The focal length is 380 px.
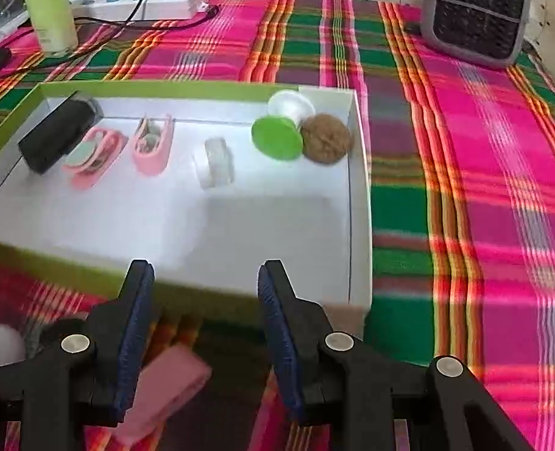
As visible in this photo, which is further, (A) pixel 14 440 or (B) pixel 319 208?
(B) pixel 319 208

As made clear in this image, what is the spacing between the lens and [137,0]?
371 mm

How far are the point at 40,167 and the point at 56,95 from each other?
69mm

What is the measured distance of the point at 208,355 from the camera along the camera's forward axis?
6.35 inches

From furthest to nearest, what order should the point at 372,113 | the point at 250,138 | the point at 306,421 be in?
the point at 372,113
the point at 250,138
the point at 306,421

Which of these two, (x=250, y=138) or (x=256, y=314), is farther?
(x=250, y=138)

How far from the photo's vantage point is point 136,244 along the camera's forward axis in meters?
0.194

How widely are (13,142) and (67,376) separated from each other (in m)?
0.233

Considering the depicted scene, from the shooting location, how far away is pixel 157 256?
0.625ft

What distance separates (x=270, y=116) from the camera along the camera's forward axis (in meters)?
0.213

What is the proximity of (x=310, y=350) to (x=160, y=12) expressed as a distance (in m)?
0.427

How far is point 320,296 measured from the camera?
0.594 ft

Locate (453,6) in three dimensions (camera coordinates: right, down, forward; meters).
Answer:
(0.187, -0.203, 0.296)

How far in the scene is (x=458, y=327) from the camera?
171 mm

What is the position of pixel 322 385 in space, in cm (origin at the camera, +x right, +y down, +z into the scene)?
(1.1, 3.5, 7.7)

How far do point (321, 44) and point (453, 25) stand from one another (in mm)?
143

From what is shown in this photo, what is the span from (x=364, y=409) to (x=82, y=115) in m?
0.253

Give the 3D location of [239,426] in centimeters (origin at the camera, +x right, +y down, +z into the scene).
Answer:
(-1.2, 8.6, 14.3)

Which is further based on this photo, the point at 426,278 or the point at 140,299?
the point at 426,278

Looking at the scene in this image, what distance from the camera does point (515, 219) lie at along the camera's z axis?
0.698 feet

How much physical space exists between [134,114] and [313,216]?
0.151 meters

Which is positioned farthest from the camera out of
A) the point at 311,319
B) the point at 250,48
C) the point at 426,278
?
the point at 250,48

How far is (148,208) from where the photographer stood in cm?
20.9
